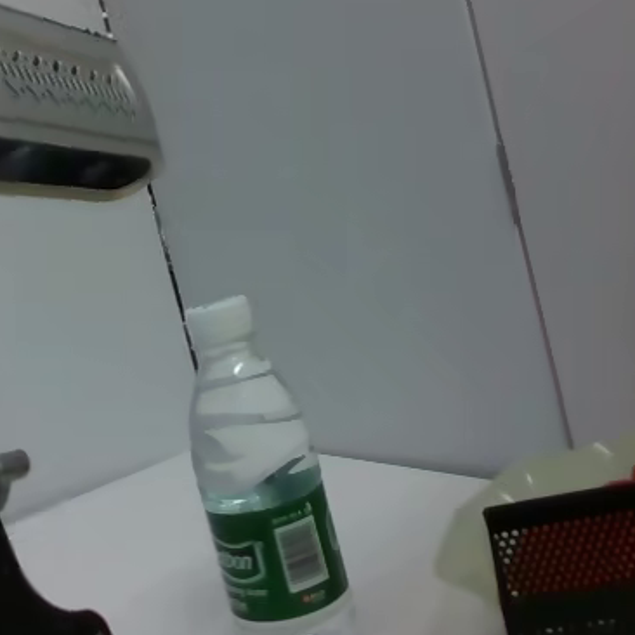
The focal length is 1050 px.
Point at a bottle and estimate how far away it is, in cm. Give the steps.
Pixel: (268, 538)
Edges: (203, 504), (321, 473)
Size in the image = √((321 − 203)² + (504 − 473)²) = 122 px
True size ≈ 5.8 cm
Depth = focal length × true size / size in the image = 1050 × 5.8 / 122 = 49.9 cm
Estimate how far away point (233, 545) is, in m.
0.495
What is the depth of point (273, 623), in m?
0.496
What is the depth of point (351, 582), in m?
0.587
